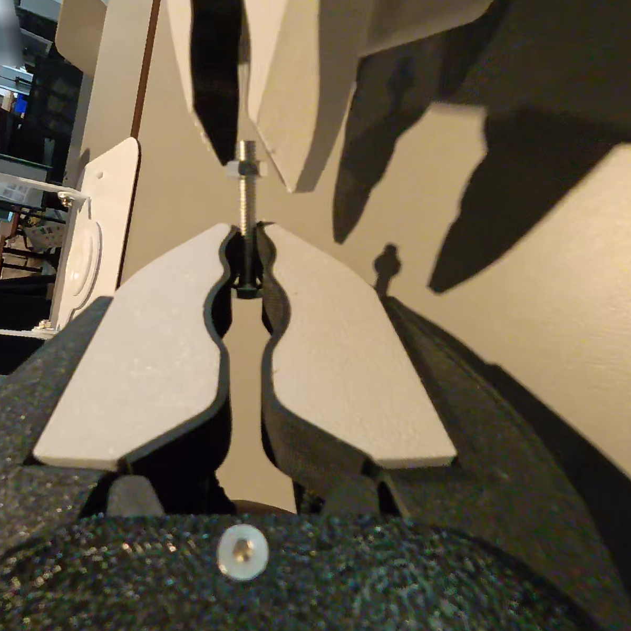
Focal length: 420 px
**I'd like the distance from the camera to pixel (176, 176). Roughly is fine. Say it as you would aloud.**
two hundred seventy-six millimetres

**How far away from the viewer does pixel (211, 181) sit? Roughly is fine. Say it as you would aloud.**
two hundred forty-four millimetres

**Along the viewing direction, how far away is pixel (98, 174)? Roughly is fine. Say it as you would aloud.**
three hundred seventy-seven millimetres

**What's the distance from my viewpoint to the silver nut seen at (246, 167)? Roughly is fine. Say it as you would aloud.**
one hundred nine millimetres

